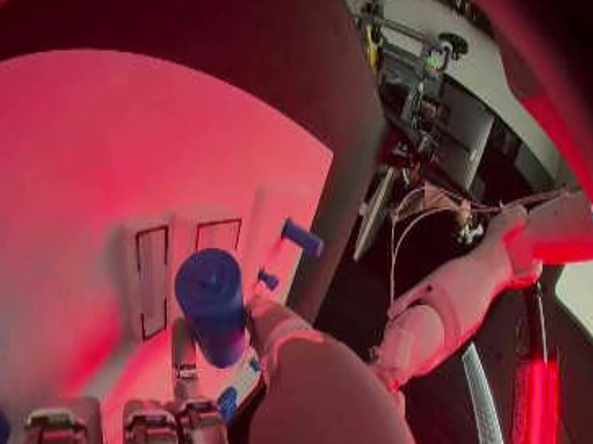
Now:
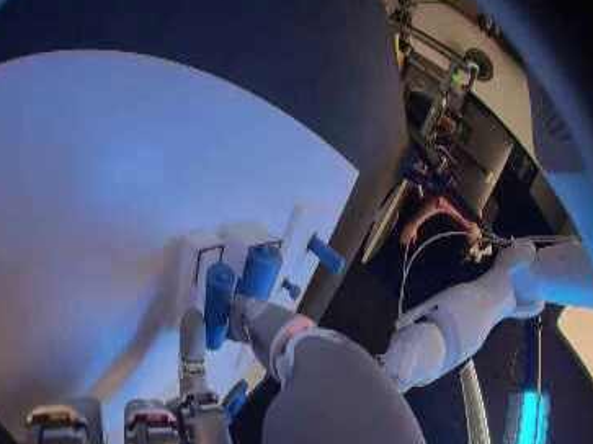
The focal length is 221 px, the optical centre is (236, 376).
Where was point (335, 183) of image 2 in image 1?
[308, 166]
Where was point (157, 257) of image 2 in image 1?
[95, 249]
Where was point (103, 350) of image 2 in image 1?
[50, 356]
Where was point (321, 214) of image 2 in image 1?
[293, 197]
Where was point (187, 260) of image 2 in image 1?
[128, 249]
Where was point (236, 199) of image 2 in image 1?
[182, 180]
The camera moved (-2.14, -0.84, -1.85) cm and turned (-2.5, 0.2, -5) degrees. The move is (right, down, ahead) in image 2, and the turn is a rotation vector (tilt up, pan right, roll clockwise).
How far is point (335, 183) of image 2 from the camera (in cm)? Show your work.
In image 1: (308, 166)
Lens distortion: too large to triangulate
Estimated depth ≈ 19.2 cm
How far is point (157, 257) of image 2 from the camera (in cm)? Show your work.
In image 1: (95, 249)
Lens distortion: too large to triangulate
Estimated depth ≈ 9.9 cm
